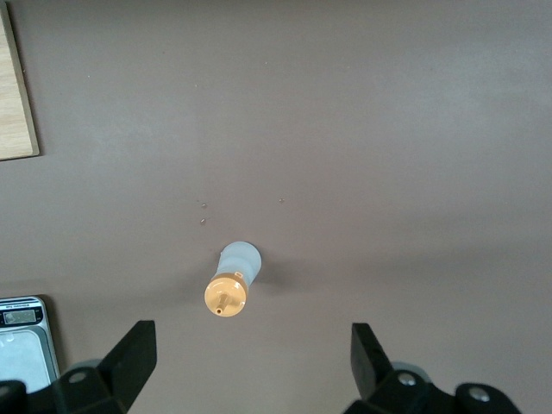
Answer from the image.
Input: What distance separates point (525,224) from the camera (millimeters)? Answer in JSON.
Output: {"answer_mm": 559}
Input: How far into the scene is point (99,119), counting from the camera (millimeters)? Answer in JSON.
Output: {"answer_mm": 547}
Input: In three-dimensional space, how far apart are point (37,150) and point (493,141) (millimeters)? Answer in JSON.
Output: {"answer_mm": 754}
